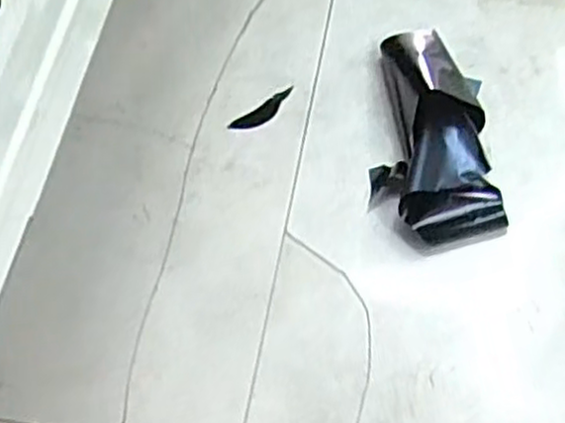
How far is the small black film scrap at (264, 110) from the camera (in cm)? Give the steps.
Endpoints: (229, 129), (293, 88)
Actual span ≈ 8.4 cm
Span in pixels = √((293 - 229)² + (129 - 88)²) = 76 px
Focal length ≈ 760 px
Distance from the camera = focal length · actual span / span in pixels = 760 · 8.4 / 76 = 84.0 cm
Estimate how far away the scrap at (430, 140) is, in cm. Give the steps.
Endpoints: (401, 32), (449, 245)
Actual span ≈ 22.9 cm
Span in pixels = √((449 - 401)² + (245 - 32)²) = 218 px
Distance from the camera = focal length · actual span / span in pixels = 760 · 22.9 / 218 = 79.8 cm
